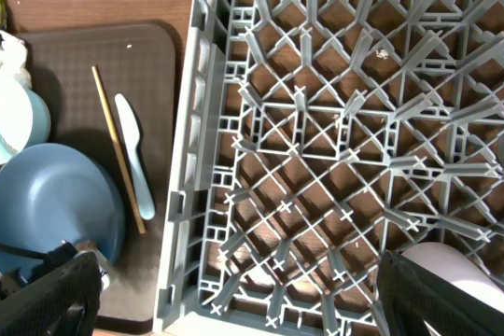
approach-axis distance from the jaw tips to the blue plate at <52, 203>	295 mm
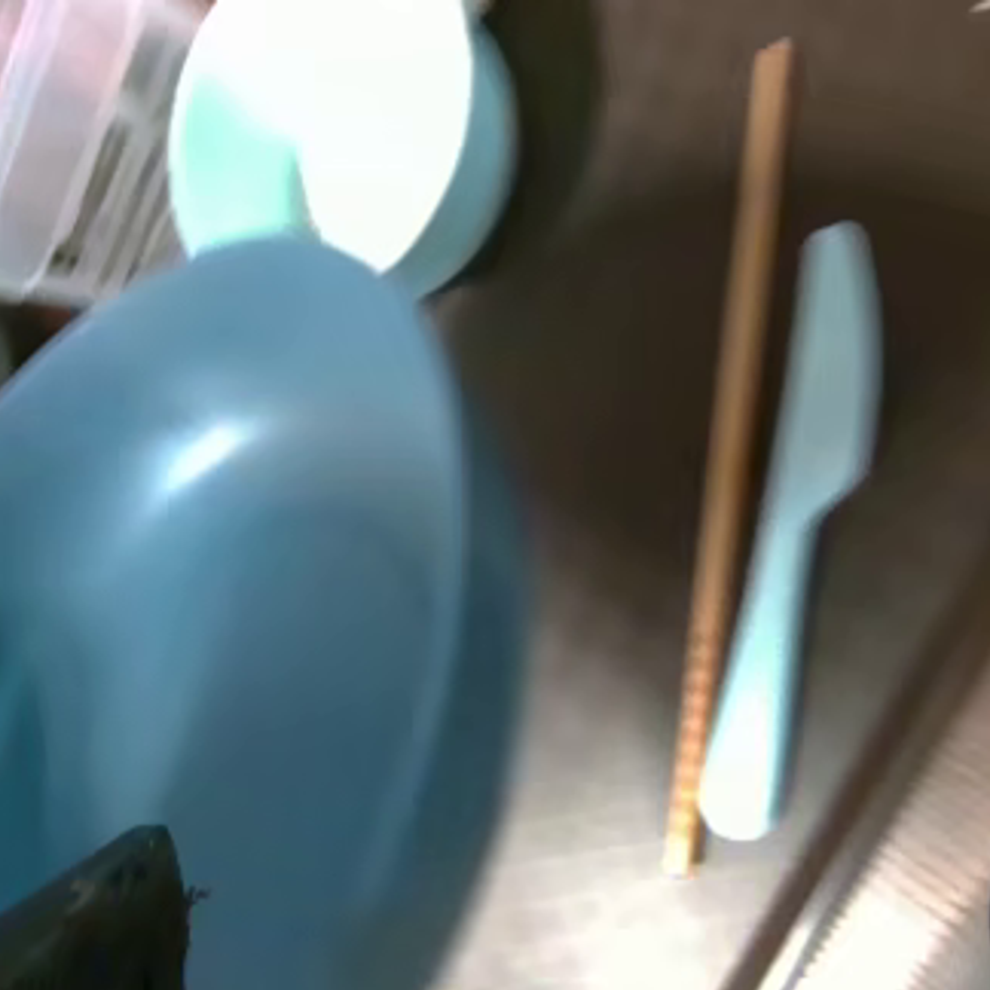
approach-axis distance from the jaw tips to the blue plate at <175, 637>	112 mm
